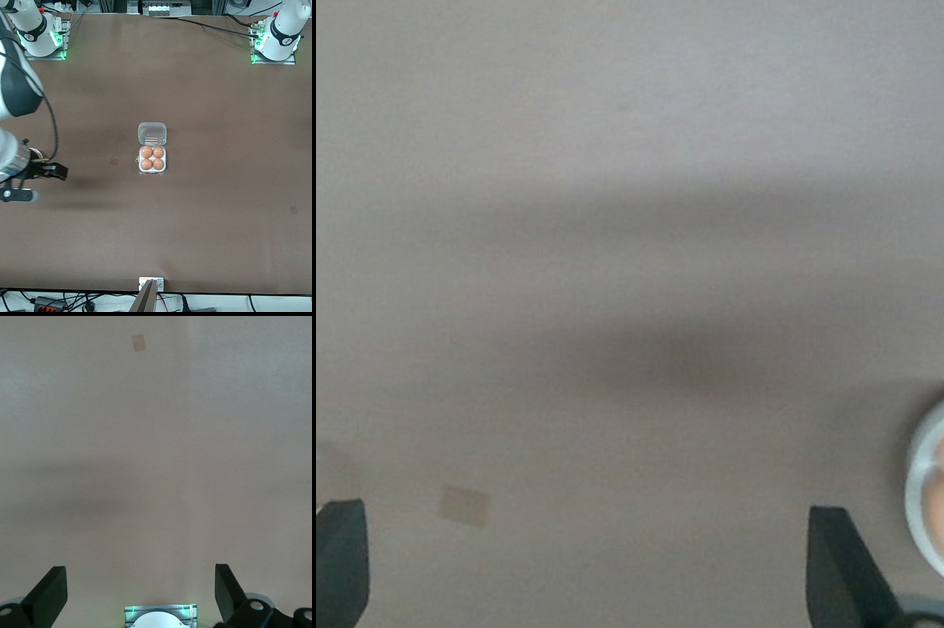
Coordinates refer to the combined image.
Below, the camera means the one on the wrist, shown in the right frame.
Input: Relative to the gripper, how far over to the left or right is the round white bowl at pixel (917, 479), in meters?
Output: 0.159 to the right
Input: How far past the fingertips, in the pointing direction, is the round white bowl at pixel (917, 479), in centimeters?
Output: 22.4
